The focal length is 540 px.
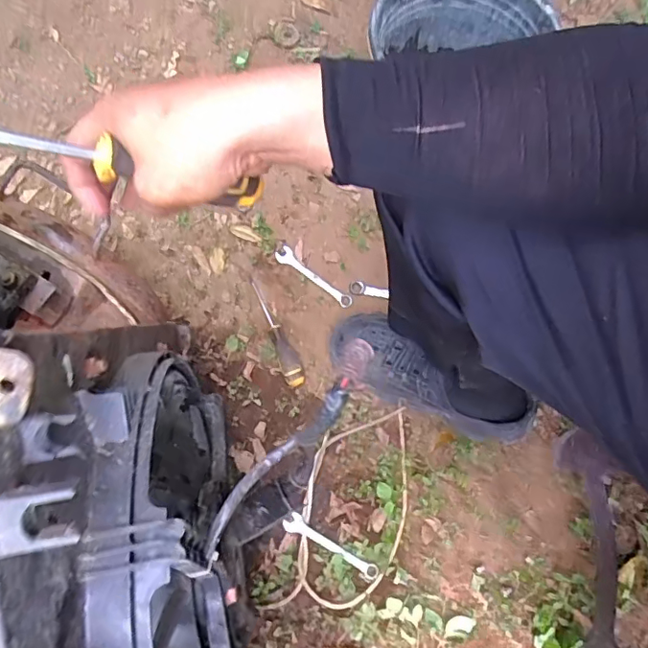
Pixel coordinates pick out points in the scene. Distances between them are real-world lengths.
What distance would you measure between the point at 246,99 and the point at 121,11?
2.731 feet

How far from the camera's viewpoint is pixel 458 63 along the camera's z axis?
0.28 meters

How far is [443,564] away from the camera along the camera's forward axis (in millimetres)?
726

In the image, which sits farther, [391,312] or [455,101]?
[391,312]

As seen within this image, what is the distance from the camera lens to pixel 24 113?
34.97 inches

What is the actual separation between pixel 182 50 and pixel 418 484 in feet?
2.64

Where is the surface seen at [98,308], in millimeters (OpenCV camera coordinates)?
(-237, -17, 568)

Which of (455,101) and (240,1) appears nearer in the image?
(455,101)

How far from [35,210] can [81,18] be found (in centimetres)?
56.1

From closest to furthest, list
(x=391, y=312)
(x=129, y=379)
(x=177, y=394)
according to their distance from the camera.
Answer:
(x=129, y=379)
(x=177, y=394)
(x=391, y=312)

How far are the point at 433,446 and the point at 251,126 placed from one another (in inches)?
23.53

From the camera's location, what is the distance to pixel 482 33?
83.9 centimetres

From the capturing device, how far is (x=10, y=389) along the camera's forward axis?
0.22 metres

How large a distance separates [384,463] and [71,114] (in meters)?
0.74

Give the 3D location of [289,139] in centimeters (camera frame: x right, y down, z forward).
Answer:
(-1.9, -10.0, 29.4)

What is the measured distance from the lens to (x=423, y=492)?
0.75 metres

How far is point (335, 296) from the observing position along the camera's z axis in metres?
0.84

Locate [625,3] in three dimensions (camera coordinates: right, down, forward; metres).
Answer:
(0.543, -0.577, 0.973)

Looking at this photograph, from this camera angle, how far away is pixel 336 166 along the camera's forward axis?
12.05 inches

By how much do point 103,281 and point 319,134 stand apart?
353 millimetres

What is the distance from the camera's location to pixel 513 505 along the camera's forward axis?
2.482 feet

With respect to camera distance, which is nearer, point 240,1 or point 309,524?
point 309,524

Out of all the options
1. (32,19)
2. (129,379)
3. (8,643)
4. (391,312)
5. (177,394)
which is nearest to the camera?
(8,643)
